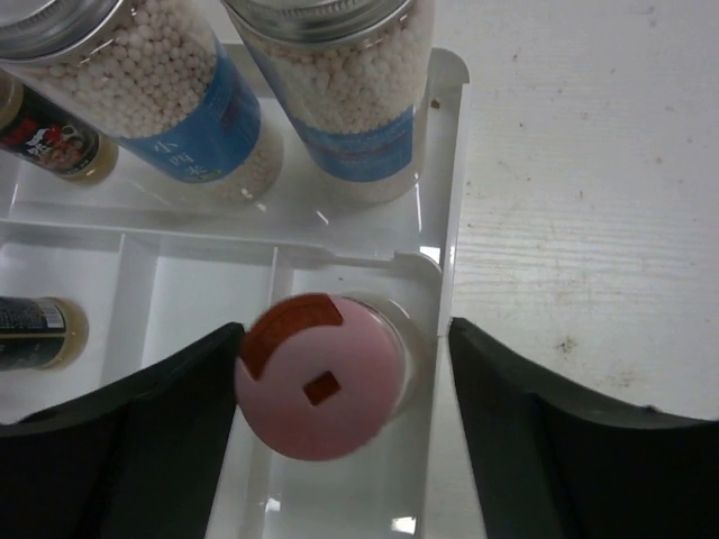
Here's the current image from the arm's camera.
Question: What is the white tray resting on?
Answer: The white tray is resting on a whitish, scuffed surface.

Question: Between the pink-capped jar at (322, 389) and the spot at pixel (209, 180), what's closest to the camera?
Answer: pink-capped jar at (322, 389)

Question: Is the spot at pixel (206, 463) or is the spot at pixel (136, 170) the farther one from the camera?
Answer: spot at pixel (136, 170)

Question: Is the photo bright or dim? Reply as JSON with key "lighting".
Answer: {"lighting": "dim"}

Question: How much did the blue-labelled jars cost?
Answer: The photo doesn't show what the blue-labelled jars cost, so I can't tell.

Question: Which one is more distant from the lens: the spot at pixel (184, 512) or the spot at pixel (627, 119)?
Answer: spot at pixel (627, 119)

